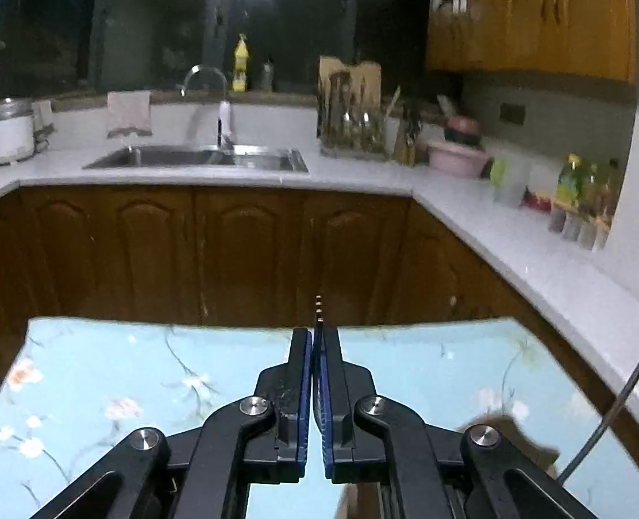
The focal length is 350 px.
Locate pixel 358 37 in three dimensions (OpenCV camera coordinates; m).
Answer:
(0.201, -1.107, 1.517)

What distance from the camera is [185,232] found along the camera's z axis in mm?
1126

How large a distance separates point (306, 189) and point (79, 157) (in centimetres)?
99.5

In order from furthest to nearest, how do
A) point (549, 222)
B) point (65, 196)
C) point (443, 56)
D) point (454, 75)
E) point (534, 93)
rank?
point (454, 75) > point (443, 56) > point (534, 93) > point (65, 196) > point (549, 222)

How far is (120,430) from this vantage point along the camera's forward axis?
0.300m

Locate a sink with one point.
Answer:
[196,158]

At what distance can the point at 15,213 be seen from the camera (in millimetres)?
933

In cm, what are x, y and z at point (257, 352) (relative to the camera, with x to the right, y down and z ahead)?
(-8.0, 12.2, 44.8)

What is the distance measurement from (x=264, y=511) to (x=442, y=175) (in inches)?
57.14

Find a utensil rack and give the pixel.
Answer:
(351, 123)

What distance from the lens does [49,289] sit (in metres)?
1.130

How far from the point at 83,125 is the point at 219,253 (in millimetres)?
1047

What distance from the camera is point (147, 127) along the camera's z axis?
1.425 m

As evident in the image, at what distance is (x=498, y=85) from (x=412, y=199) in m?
0.867

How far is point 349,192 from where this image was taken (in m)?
1.148

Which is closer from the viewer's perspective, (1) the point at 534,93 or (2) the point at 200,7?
(1) the point at 534,93

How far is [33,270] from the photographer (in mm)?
1074

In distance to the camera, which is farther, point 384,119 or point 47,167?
point 384,119

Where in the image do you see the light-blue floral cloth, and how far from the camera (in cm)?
[127,388], 35.3 cm

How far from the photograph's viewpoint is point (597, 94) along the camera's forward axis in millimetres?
755

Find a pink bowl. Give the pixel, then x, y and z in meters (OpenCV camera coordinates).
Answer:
(457, 155), at (0.596, -0.442, 1.398)
